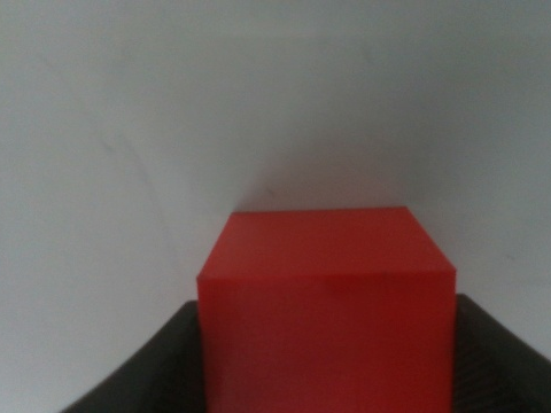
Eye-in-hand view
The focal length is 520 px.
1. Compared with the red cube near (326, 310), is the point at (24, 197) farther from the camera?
Yes.
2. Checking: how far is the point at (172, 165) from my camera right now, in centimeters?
About 14.9 cm.
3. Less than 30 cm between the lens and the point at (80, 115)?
Yes.
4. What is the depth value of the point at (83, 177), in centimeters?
About 15.2 cm.
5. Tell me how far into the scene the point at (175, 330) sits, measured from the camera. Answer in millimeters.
About 102 mm.
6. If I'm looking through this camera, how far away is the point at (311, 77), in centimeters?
About 14.1 cm.
